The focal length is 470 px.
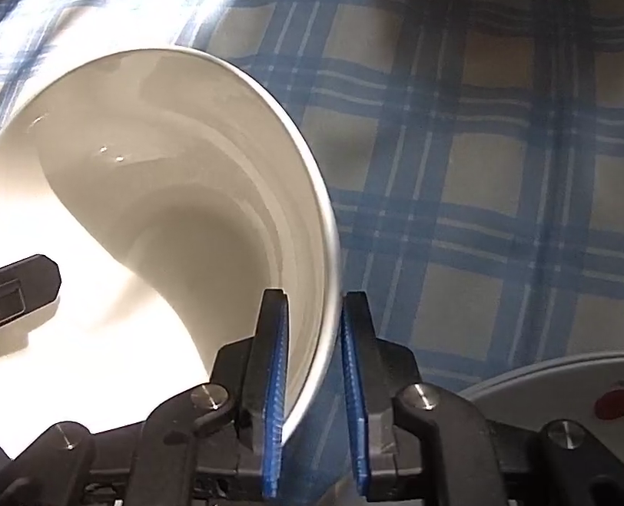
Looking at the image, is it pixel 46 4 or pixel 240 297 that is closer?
pixel 240 297

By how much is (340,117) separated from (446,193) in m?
0.049

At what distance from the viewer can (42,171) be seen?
0.504 feet

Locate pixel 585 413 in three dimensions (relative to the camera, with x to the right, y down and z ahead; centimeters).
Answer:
(8.2, 5.2, 12.2)

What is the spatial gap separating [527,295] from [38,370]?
0.173 meters

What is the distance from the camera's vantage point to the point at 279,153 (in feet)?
0.399

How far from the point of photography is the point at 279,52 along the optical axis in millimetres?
185

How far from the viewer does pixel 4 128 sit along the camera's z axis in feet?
0.447

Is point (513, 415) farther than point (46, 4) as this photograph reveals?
No

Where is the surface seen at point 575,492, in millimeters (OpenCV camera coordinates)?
(38, 37, 56)

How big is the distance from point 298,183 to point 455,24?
11.3cm

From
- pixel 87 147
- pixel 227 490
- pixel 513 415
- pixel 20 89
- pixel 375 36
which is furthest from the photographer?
pixel 20 89

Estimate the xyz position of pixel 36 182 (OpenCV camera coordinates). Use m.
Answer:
(-0.103, -0.023, 0.154)

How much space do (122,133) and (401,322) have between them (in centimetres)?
11.6

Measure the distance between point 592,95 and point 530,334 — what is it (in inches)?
3.67

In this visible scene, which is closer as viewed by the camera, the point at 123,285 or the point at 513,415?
the point at 513,415

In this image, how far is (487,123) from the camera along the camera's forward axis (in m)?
0.162

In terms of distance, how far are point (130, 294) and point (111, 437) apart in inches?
4.38

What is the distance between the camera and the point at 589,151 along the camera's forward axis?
0.149 metres

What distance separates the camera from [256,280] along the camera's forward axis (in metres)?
0.163

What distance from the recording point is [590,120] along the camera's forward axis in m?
0.150

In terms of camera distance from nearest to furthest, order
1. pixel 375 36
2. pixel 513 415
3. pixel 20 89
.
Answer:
pixel 513 415 → pixel 375 36 → pixel 20 89

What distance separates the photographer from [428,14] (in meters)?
0.176
